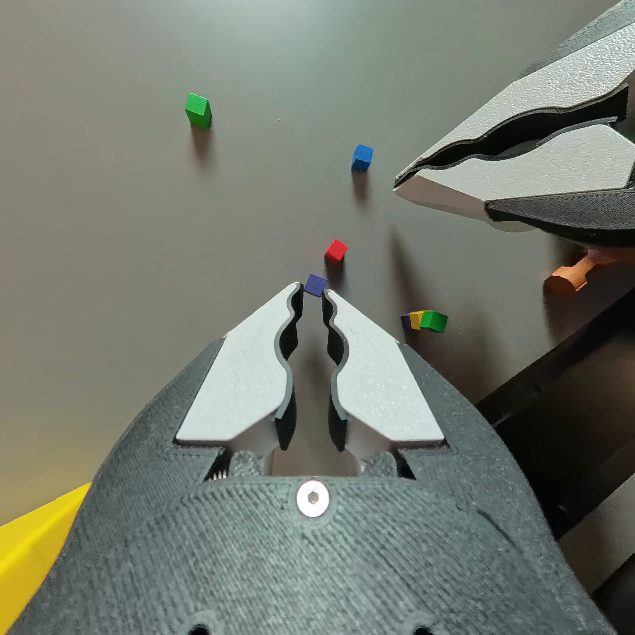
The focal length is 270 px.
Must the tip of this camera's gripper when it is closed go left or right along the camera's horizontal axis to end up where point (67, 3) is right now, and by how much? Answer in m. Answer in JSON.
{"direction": "left", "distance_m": 0.136}

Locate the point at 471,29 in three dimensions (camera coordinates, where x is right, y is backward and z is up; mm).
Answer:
(109, -189, 204)

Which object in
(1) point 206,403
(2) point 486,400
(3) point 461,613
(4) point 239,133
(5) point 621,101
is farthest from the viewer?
(2) point 486,400

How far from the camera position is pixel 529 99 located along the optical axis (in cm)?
11.0

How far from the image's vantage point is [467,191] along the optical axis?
121mm

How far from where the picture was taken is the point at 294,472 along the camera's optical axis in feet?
0.546

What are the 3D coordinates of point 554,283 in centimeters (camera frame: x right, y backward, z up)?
(17.1, -19.2, 2.5)

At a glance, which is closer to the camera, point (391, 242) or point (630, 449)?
point (391, 242)

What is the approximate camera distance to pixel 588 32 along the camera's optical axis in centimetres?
10.0

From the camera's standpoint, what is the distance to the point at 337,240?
162mm

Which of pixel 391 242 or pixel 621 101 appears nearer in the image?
pixel 621 101

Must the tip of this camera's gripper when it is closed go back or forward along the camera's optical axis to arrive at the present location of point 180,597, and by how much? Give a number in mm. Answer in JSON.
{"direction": "back", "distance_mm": 113}

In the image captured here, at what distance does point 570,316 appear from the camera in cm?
20.3

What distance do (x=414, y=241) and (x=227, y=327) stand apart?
5.33 inches

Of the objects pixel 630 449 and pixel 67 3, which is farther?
pixel 630 449

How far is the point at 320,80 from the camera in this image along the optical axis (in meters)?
0.170

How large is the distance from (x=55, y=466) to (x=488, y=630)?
20.0 centimetres

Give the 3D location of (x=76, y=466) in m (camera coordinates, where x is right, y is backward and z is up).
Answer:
(-0.131, -0.145, -0.081)

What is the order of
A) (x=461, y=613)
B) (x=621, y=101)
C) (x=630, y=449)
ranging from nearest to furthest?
1. (x=461, y=613)
2. (x=621, y=101)
3. (x=630, y=449)

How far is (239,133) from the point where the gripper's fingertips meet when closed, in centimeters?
10.8

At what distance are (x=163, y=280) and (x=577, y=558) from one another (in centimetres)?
35.5

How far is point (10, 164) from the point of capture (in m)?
0.140

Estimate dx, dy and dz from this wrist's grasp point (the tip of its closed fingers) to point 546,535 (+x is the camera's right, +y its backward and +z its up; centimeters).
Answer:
(4.2, 10.4, -5.5)

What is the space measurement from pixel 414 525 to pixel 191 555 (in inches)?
1.48

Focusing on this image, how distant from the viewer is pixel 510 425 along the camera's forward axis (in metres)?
0.194

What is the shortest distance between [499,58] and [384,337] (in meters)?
0.242

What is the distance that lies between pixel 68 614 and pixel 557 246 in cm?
28.8
